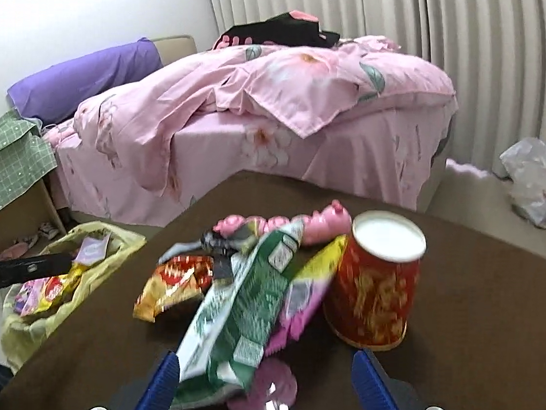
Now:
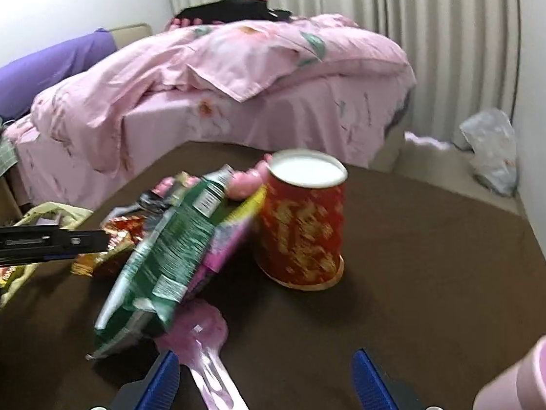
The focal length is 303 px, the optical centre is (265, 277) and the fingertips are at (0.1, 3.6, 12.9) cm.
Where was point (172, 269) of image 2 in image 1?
[250, 331]
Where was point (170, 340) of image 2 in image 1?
[248, 402]
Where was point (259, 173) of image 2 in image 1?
[325, 219]
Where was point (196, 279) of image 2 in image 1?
[272, 340]
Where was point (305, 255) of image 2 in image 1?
[378, 320]
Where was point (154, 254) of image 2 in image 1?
[232, 315]
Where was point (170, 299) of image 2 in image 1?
[249, 363]
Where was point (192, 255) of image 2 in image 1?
[268, 314]
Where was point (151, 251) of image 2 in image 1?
[230, 312]
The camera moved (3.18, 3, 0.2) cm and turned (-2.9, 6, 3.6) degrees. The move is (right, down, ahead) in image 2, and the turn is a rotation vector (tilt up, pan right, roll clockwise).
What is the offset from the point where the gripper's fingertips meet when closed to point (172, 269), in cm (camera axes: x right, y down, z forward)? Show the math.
Match in image 1: (250, 331)
Lens distortion: too large to triangulate
Estimated depth ~ 18.4 cm
Right of the camera ~ -5.9 cm
Down from the camera ~ -0.5 cm
Offset = (right, down, depth) - fingertips = (-5.9, -0.5, 18.4) - (0.1, 3.6, 12.9) = (-6.0, -4.1, 5.5) cm
Would the fingertips close on that exact spot? no
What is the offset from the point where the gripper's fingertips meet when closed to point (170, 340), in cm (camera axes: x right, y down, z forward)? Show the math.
Match in image 1: (248, 402)
Lens distortion: too large to triangulate
Estimated depth ~ 19.6 cm
Right of the camera ~ -6.5 cm
Down from the camera ~ 4.3 cm
Offset = (right, down, depth) - fingertips = (-6.5, 4.3, 19.6) - (0.1, 3.6, 12.9) = (-6.6, 0.7, 6.7) cm
Would the fingertips close on that exact spot? no
